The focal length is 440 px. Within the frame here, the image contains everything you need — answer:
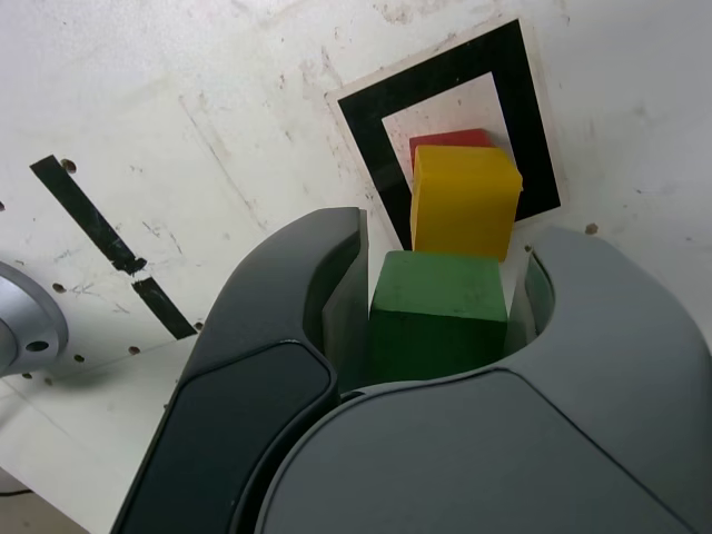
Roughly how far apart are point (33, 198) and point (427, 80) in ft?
0.848

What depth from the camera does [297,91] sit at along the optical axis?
0.236 meters

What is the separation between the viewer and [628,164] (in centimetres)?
24.5

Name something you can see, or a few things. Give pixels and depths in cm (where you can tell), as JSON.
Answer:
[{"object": "red cube", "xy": [450, 140]}, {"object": "yellow cube", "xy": [465, 201], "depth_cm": 17.9}]

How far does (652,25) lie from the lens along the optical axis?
0.686ft

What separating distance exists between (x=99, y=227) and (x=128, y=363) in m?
0.126

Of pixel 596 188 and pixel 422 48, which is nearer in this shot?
pixel 422 48

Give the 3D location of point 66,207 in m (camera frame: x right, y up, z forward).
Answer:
(-0.188, 0.039, 0.283)

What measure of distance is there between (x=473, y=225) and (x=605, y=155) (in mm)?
118

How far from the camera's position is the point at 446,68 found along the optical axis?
8.87 inches

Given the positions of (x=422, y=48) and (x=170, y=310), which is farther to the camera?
(x=170, y=310)

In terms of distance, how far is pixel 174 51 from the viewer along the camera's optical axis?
0.229 metres

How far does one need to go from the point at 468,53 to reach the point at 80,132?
226 millimetres

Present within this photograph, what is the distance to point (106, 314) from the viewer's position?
32.9 cm

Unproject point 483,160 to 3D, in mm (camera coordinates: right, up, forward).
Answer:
(58, 48, 193)

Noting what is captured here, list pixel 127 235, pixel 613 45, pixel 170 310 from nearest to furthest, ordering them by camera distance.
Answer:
pixel 613 45 < pixel 127 235 < pixel 170 310

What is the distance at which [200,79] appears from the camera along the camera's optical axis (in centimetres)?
23.5

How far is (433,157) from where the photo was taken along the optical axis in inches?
7.81
